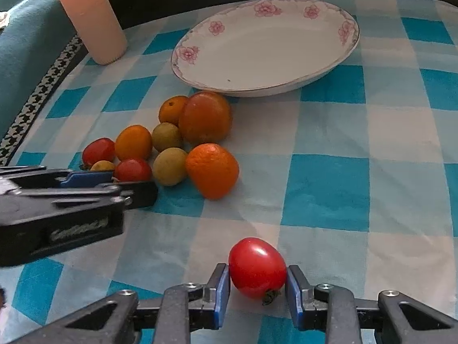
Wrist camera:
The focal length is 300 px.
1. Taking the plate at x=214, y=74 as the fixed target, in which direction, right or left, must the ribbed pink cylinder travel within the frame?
Right
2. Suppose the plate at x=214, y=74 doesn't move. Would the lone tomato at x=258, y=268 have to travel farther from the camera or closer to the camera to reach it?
Farther
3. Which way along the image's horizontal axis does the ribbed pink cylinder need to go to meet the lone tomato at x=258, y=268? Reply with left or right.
Right
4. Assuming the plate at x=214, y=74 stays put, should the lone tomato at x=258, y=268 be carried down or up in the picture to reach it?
Up
